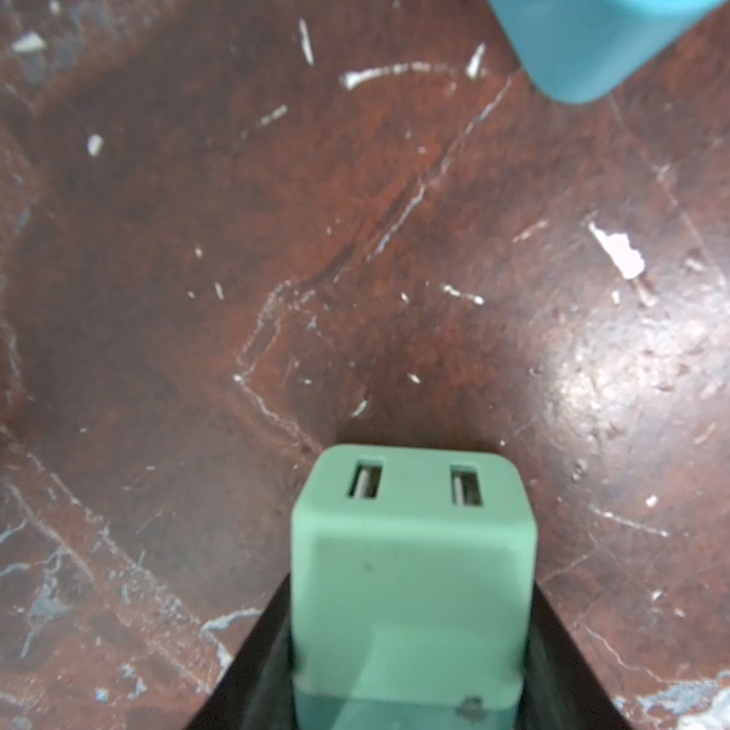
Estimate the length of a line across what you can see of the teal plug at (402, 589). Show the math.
Physical size ≈ 3.9 cm
Edges: (291, 589), (532, 589)
Size in pixels = 532 − 291 = 241 px
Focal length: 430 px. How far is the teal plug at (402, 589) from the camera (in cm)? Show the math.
Depth = focal length × physical size ÷ size in pixels = 430 × 3.9 ÷ 241 = 7.0 cm
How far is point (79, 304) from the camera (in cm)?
8.6
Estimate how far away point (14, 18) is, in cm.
7.3
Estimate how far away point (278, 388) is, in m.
0.088
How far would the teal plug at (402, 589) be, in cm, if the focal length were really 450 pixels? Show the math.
Depth = focal length × physical size ÷ size in pixels = 450 × 3.9 ÷ 241 = 7.3 cm
